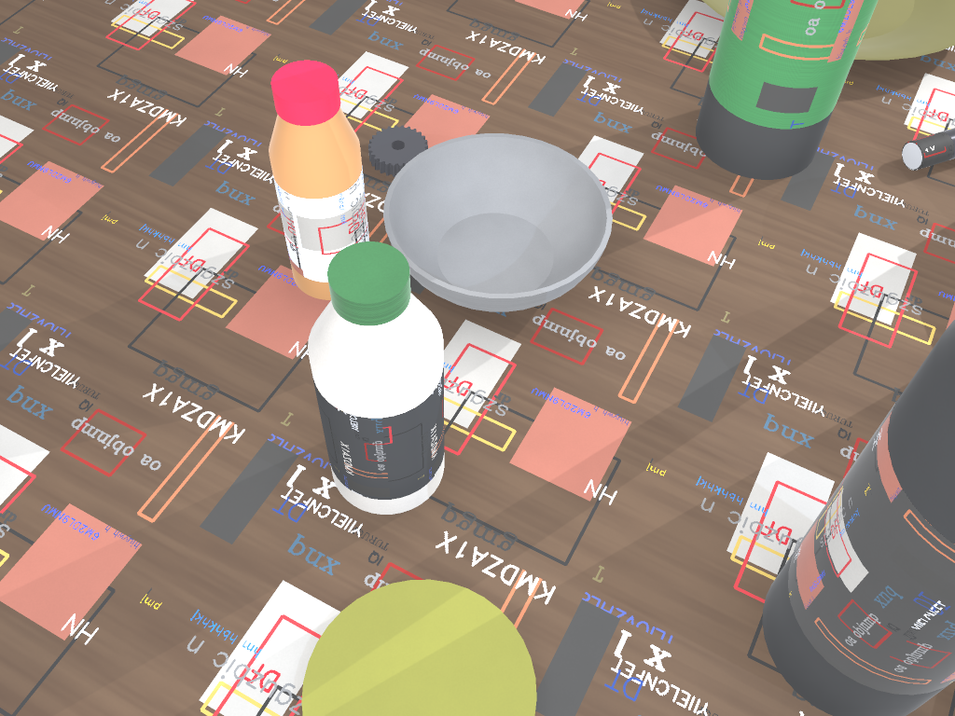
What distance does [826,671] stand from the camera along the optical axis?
14.91 inches

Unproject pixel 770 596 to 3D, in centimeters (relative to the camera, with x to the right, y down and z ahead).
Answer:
(12.7, 10.4, 41.9)

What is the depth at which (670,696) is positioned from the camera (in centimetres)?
40.4

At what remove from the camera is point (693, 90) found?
0.637 meters

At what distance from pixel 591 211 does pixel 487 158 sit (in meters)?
0.071

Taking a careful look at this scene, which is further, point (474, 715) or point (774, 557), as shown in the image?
point (774, 557)

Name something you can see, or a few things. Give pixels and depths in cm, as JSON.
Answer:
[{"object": "gear", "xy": [394, 148], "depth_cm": 59.3}, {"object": "bowl", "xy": [498, 221], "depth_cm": 55.7}]

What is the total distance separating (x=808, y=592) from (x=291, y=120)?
296 millimetres

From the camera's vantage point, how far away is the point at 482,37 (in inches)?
26.19

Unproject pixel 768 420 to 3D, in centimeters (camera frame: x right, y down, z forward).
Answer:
(14.7, 3.2, 48.6)

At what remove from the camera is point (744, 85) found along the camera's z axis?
1.787ft

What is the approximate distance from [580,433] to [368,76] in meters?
0.300

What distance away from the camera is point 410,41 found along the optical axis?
66.1cm

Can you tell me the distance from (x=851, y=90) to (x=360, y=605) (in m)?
0.469

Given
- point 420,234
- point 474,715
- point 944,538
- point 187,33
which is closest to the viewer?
point 944,538

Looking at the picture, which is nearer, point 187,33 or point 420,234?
point 420,234

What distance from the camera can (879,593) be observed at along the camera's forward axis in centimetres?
32.4

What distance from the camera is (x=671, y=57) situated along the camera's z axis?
657 mm
